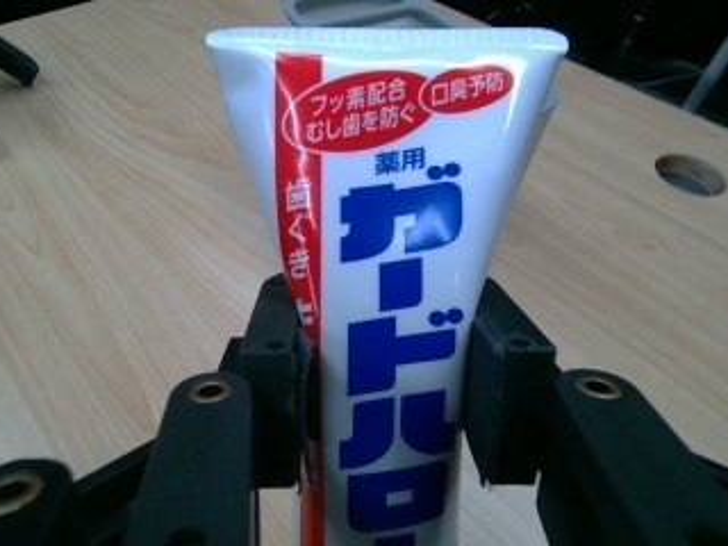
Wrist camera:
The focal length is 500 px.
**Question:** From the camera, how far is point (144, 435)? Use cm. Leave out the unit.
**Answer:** 22.2

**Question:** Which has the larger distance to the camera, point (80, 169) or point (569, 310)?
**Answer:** point (80, 169)

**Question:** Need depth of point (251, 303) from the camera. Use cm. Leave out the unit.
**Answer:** 27.4

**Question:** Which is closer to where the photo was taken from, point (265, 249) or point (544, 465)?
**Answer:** point (544, 465)

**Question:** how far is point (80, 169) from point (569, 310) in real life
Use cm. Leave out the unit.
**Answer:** 33.2

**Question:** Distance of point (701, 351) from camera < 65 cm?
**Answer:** Yes.

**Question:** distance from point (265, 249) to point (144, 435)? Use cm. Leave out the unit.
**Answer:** 12.6

